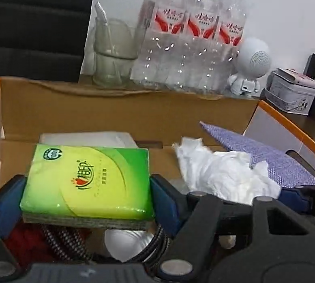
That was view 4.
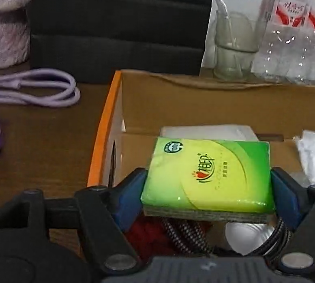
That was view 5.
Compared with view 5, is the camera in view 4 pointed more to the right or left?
right
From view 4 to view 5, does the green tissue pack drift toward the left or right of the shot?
right
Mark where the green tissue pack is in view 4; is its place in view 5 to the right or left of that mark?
right
